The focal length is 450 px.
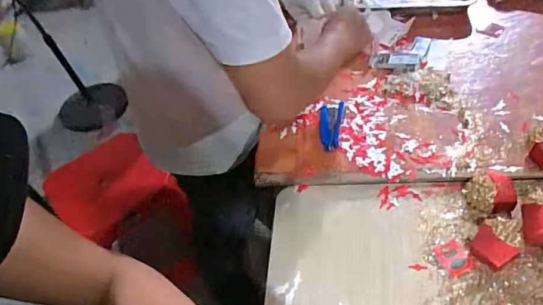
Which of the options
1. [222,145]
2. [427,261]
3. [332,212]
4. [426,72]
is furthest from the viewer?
[426,72]

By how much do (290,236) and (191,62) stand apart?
1.074 feet

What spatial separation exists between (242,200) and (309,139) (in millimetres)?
382

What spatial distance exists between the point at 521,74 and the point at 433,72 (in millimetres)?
189

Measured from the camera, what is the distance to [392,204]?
0.775 metres

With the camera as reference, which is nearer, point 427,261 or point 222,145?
point 427,261

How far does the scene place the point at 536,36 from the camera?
1002mm

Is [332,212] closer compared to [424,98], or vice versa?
[332,212]

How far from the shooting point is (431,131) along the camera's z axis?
84.9 centimetres

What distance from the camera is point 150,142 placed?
925 mm

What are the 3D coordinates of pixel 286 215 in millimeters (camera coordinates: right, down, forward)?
(30, 115, 803)

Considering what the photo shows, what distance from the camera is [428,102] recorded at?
35.65 inches

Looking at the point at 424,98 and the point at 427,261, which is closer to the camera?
the point at 427,261

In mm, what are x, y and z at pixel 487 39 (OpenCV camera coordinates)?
(527, -278, 1038)

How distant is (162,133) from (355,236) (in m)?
0.418

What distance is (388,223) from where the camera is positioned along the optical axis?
0.752 m

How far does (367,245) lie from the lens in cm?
73.1

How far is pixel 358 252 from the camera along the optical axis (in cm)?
72.7

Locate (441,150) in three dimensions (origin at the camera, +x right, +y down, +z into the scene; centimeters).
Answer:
(32.7, -0.4, 81.9)

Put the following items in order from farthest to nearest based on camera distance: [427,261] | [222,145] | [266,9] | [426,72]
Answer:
[426,72] → [222,145] → [427,261] → [266,9]

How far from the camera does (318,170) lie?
85.1 cm

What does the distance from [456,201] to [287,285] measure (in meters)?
0.328

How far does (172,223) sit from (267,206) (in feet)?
0.895
